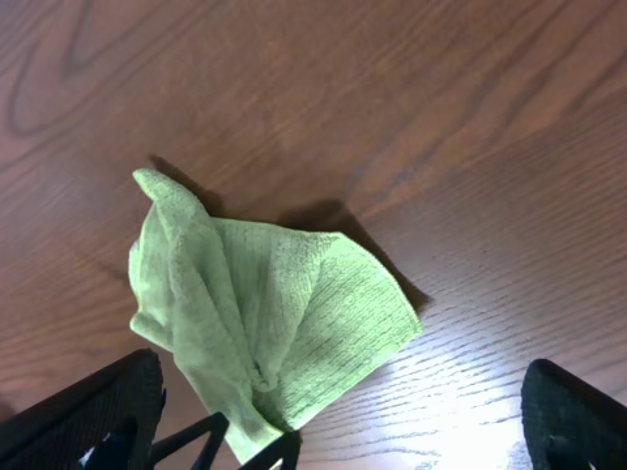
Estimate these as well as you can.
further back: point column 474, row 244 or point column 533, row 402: point column 474, row 244
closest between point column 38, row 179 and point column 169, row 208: point column 169, row 208
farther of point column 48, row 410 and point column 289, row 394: point column 289, row 394
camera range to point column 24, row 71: 42.2 cm
